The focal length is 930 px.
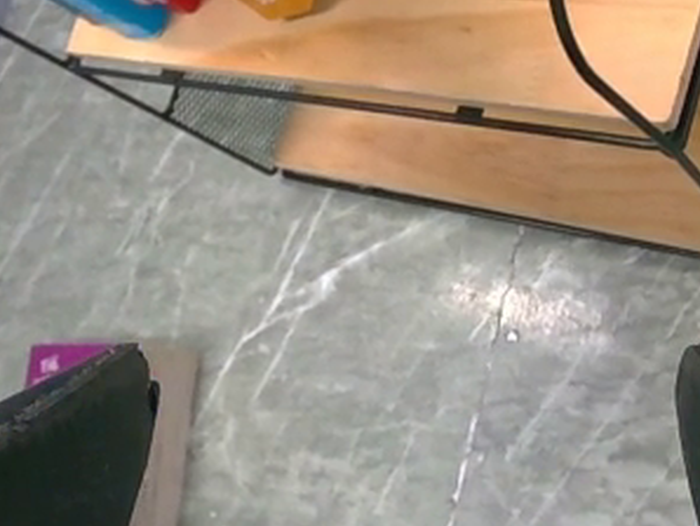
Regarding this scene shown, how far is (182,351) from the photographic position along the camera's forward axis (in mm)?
562

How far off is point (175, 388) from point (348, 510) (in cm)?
13.6

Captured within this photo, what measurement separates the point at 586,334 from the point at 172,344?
269 mm

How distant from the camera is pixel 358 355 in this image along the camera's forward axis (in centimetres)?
50.4

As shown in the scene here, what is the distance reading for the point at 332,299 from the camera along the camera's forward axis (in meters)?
0.523

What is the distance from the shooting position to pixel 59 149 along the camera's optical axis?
27.44 inches

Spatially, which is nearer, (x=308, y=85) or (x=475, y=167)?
(x=308, y=85)

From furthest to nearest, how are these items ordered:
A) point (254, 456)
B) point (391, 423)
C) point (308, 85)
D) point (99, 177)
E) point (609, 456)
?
point (99, 177), point (254, 456), point (391, 423), point (609, 456), point (308, 85)

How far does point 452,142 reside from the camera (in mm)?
481

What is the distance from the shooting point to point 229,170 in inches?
23.32

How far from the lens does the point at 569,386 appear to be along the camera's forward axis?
0.431 m

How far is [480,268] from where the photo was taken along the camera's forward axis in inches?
18.61

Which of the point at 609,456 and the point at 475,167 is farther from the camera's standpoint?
the point at 475,167

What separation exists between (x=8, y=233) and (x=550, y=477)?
1.521 feet

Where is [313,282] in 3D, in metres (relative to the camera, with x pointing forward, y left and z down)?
(0.533, 0.020, 0.011)

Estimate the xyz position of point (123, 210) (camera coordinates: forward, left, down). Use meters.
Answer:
(0.641, 0.152, -0.036)

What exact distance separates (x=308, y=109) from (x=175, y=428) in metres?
0.203

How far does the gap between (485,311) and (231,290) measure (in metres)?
0.174

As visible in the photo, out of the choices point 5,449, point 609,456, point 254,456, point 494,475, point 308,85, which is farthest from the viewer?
point 254,456

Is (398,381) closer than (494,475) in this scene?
No

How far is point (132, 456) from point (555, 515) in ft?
1.043

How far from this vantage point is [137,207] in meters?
0.634

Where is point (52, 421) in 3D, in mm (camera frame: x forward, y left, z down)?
(117, 36, 20)
